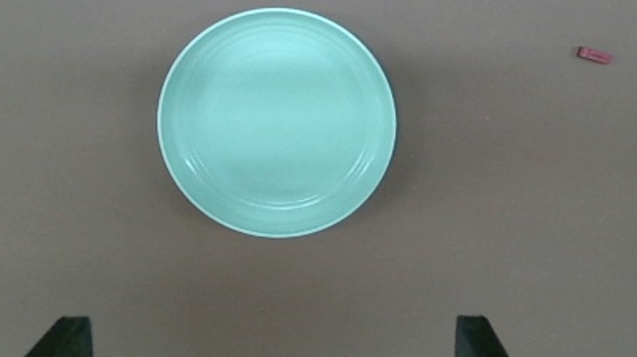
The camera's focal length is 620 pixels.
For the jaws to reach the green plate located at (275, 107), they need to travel 2.3 cm to the left, 2.2 cm up and 36.3 cm forward.
